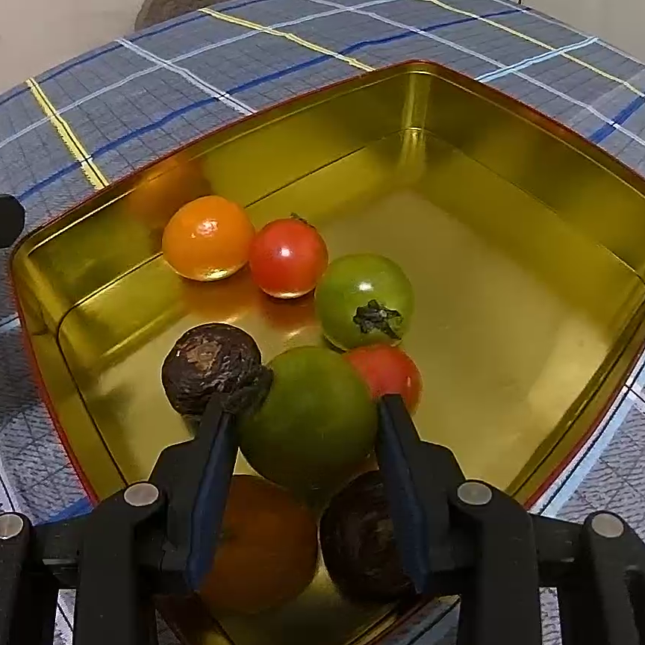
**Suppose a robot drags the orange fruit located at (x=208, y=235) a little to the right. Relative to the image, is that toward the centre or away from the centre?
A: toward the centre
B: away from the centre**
A

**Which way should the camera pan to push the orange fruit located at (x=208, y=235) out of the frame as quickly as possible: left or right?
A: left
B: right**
B

